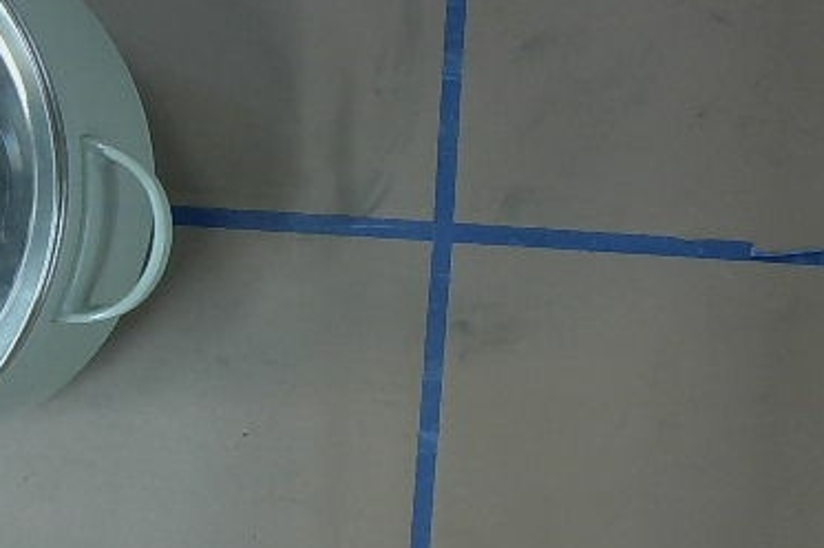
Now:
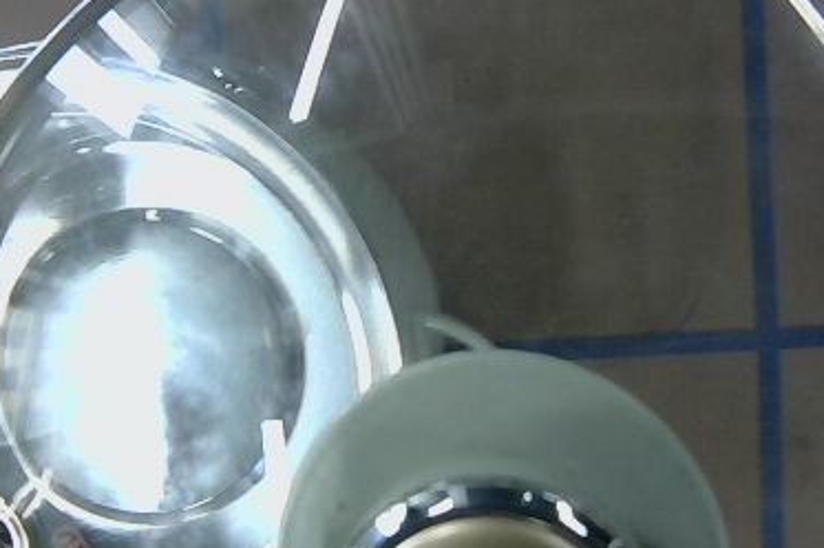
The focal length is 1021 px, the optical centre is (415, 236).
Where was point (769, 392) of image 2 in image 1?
[440, 279]
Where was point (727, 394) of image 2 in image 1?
[404, 277]
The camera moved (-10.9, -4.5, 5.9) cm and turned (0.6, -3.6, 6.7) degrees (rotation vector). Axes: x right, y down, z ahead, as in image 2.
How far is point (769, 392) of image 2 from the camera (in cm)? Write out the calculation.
In image 1: (440, 279)
Lens distortion: small
Without the rotation = (440, 279) rotated by (-0.6, 3.6, -6.7) degrees = (510, 283)
Parallax in x = 510 − 769 = -259 px
Pixels from centre = 510 − 415 = 95 px
Depth = (focal length × move right − pixels from centre × move ahead) / parallax = (1021 × (-10.9) − 95 × 5.9) / (-259) = (-11128.9 − 560.5) / (-259) = -11689.4 / (-259) = 45.1 cm
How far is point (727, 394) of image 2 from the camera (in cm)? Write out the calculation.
In image 1: (404, 277)
Lens distortion: small
Without the rotation = (404, 277) rotated by (-0.6, 3.6, -6.7) degrees = (474, 285)
Parallax in x = 474 − 727 = -253 px
Pixels from centre = 474 − 415 = 59 px
Depth = (focal length × move right − pixels from centre × move ahead) / parallax = (1021 × (-10.9) − 59 × 5.9) / (-253) = (-11128.9 − 348.1) / (-253) = -11477 / (-253) = 45.4 cm
